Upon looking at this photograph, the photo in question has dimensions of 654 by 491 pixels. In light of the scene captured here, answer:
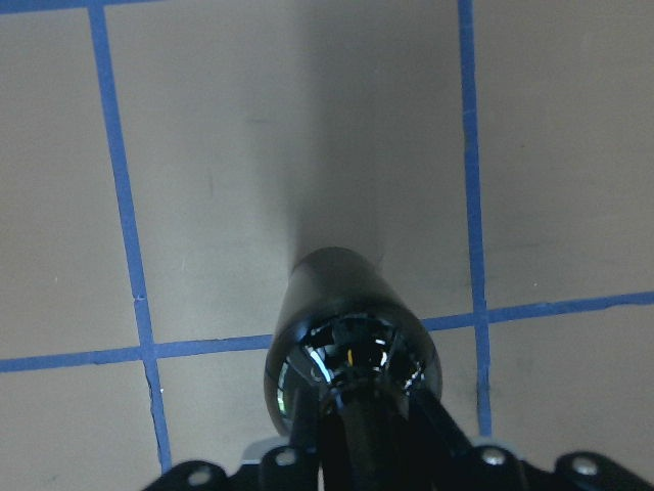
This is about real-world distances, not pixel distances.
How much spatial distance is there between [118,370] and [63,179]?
139 millimetres

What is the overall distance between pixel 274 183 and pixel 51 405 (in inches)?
9.00

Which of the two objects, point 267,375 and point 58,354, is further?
point 58,354

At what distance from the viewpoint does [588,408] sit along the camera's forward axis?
14.32 inches

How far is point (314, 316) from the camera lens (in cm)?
19.0

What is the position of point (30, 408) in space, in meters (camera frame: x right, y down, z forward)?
(-0.219, 0.119, 0.341)

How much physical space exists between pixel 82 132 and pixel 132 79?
4.9 cm

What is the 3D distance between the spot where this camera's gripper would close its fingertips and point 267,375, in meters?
0.051

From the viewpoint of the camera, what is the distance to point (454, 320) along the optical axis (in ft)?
1.138

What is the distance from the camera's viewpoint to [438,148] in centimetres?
32.7

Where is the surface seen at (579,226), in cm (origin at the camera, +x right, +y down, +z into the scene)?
(17.9, -1.3, 34.1)

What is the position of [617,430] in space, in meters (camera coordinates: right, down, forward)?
(0.224, 0.145, 0.368)

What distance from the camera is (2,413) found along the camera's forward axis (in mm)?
341

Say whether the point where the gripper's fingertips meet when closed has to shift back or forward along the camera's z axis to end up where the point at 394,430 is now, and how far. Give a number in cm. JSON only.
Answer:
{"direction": "back", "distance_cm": 2.2}

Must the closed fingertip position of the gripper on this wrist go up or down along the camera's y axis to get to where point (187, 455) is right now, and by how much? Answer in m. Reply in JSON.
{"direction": "down", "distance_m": 0.099}

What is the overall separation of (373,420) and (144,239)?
0.787ft

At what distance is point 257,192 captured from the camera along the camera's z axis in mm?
325

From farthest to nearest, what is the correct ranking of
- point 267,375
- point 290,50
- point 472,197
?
point 472,197 → point 290,50 → point 267,375

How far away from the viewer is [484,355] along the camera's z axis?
13.87 inches

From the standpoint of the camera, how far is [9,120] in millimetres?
310

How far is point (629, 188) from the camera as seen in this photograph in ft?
1.110

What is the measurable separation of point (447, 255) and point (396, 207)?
51 mm

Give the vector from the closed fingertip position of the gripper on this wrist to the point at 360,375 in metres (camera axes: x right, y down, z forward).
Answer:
(-0.002, -0.012, 0.008)

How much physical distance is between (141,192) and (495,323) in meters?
0.268

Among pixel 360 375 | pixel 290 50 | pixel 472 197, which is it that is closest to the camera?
pixel 360 375

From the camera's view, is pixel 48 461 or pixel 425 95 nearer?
pixel 425 95
